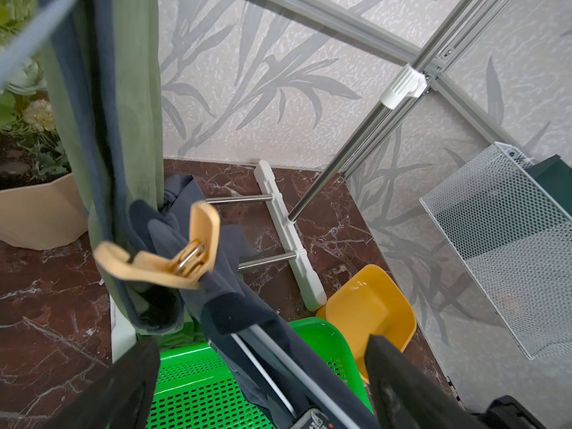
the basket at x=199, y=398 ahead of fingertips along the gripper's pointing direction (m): 0.152
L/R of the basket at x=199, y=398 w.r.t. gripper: left
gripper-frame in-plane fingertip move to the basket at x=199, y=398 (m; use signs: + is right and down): -0.096, 0.325
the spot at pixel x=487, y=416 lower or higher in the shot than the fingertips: lower
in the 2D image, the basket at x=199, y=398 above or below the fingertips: below
